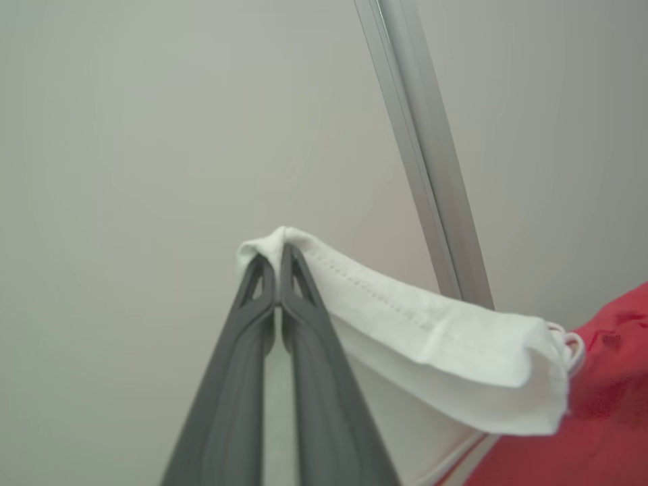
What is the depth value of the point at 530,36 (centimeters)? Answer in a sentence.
The point at 530,36 appears at a camera distance of 42.8 centimeters.
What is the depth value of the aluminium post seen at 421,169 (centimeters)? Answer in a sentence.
The aluminium post seen at 421,169 appears at a camera distance of 42.1 centimeters.
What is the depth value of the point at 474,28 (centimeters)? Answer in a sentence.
The point at 474,28 appears at a camera distance of 41.1 centimeters.
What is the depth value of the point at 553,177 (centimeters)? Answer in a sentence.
The point at 553,177 appears at a camera distance of 44.8 centimeters.
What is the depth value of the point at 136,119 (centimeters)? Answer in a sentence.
The point at 136,119 appears at a camera distance of 33.0 centimeters.
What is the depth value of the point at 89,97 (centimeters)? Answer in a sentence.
The point at 89,97 appears at a camera distance of 31.6 centimeters.
